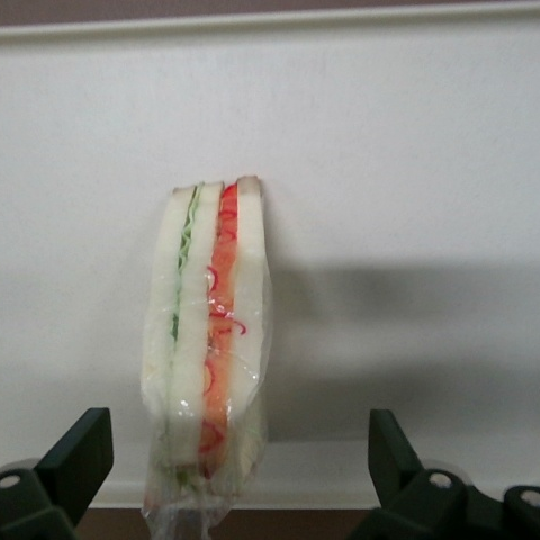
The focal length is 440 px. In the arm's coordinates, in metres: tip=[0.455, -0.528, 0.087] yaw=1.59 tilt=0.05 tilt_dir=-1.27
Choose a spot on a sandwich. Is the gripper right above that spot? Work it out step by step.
Sandwich: pixel (203, 348)
Spot straight below the gripper: (244, 415)
Offset right in the picture: about -0.016 m
Offset up in the picture: about 0.024 m
Picture right, in the arm's axes = (cos(yaw), sin(yaw)) = (cos(1.59), sin(1.59)) = (-0.019, 1.000)
Picture up, in the arm's axes = (-sin(yaw), cos(yaw)) = (-1.000, -0.019)
Move = offset right * picture right + offset up * picture up = -0.016 * (-0.019, 1.000) + 0.024 * (-1.000, -0.019) = (-0.024, -0.016) m
Goal = tip + move = (0.455, -0.528) + (-0.024, -0.016) = (0.431, -0.544) m
Length of the move = sqrt((-0.024)^2 + (-0.016)^2) = 0.029 m
Lined up (within 0.02 m)? 0.029 >= 0.02, so no
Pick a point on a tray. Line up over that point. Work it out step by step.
Tray: pixel (453, 146)
Spot straight below the gripper: (244, 415)
Offset right in the picture: about 0.101 m
Offset up in the picture: about 0.104 m
Picture right, in the arm's axes = (cos(yaw), sin(yaw)) = (cos(1.59), sin(1.59)) = (-0.019, 1.000)
Picture up, in the arm's axes = (-sin(yaw), cos(yaw)) = (-1.000, -0.019)
Move = offset right * picture right + offset up * picture up = 0.101 * (-0.019, 1.000) + 0.104 * (-1.000, -0.019) = (-0.106, 0.099) m
Goal = tip + move = (0.455, -0.528) + (-0.106, 0.099) = (0.349, -0.429) m
Length of the move = sqrt((-0.106)^2 + 0.099^2) = 0.145 m
Lined up before moving (within 0.02 m)? 0.145 >= 0.02, so no
